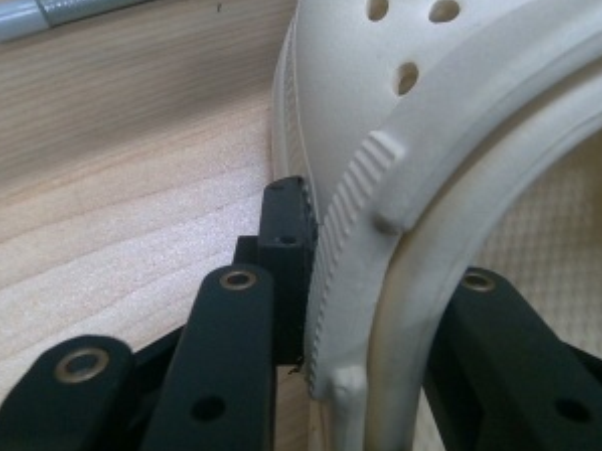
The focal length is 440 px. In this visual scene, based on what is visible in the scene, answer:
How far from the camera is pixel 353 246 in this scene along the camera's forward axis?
2.69 inches

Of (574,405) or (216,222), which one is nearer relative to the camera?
(574,405)

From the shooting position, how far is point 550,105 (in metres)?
0.061

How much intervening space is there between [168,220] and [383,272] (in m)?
0.094

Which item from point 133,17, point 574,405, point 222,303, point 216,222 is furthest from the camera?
point 133,17

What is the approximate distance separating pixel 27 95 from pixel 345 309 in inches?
5.58

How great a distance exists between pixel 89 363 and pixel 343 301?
38 millimetres

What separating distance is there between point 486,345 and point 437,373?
0.016 m

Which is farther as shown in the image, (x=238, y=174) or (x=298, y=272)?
(x=238, y=174)

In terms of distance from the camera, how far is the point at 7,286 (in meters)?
0.131

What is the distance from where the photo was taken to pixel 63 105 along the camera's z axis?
0.495 ft

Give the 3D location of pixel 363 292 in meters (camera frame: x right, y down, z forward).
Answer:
(0.010, 0.011, 0.070)

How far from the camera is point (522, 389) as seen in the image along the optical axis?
0.054 m

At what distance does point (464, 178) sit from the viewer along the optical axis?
64mm

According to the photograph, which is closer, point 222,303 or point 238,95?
point 222,303

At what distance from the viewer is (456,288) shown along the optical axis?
75 mm

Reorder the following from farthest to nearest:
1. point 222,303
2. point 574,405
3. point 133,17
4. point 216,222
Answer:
point 133,17, point 216,222, point 222,303, point 574,405

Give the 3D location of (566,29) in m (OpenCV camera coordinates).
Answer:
(0.035, -0.026, 0.057)

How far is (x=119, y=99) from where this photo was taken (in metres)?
0.154

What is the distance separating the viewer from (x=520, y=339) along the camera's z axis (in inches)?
2.45

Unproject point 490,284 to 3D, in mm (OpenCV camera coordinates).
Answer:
(33, 10, 76)

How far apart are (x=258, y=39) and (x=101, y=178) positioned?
3.14 inches
